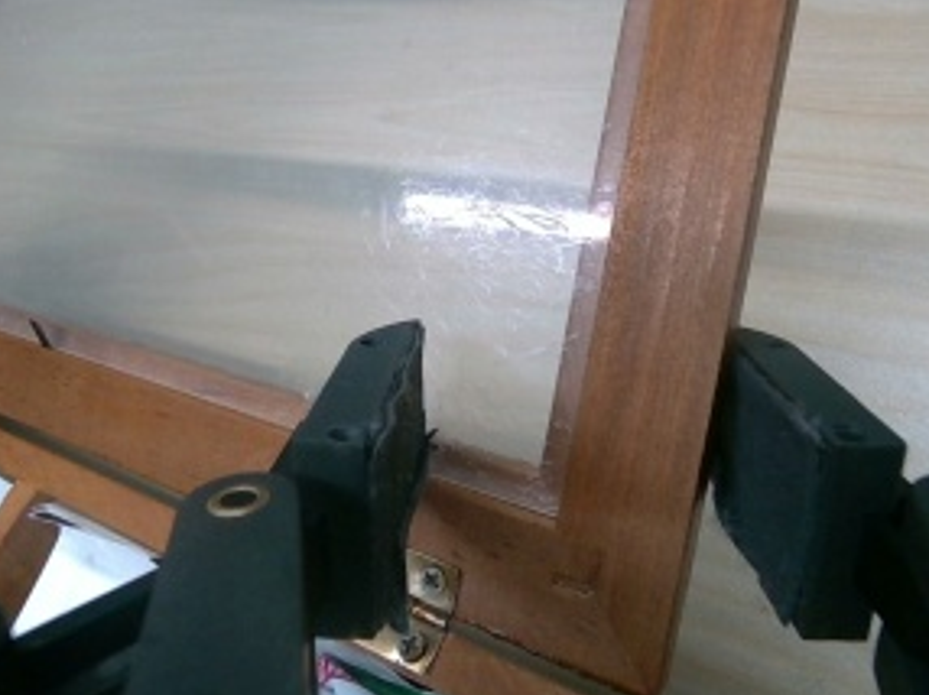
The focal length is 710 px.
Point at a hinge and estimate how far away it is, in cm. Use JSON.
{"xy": [407, 647], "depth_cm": 8.7}
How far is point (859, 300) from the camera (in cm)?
16.0
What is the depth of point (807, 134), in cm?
18.8
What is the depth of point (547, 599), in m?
0.083
